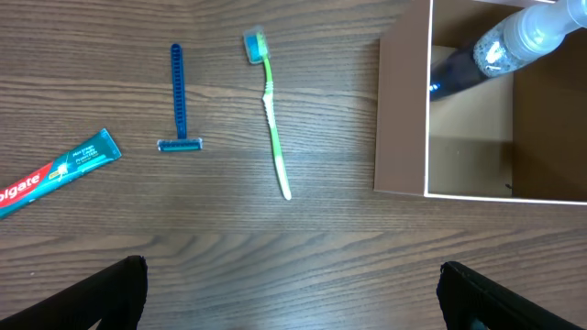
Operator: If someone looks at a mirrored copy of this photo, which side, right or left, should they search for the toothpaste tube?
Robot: right
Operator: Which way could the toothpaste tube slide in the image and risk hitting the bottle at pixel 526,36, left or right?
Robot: right
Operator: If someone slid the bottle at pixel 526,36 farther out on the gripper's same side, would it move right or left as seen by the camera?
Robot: right
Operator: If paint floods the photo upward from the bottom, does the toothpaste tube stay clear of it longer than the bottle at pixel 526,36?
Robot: no
